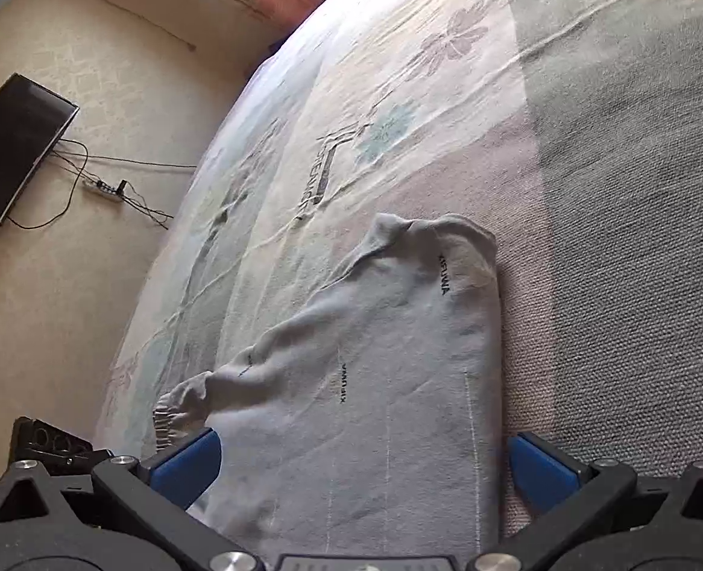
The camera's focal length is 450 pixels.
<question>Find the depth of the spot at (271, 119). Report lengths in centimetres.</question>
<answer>75.0 cm</answer>
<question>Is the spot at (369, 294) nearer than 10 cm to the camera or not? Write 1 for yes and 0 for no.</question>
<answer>0</answer>
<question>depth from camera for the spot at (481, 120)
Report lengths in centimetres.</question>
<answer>25.3 cm</answer>
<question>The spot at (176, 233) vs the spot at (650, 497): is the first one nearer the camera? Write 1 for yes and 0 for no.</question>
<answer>0</answer>
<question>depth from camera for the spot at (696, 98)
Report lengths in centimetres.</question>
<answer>13.3 cm</answer>
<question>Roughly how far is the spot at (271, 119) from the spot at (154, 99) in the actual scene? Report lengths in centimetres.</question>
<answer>177.7 cm</answer>
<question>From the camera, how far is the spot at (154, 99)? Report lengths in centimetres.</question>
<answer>209.9 cm</answer>
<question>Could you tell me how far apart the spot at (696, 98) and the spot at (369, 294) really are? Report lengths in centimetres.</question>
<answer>18.4 cm</answer>
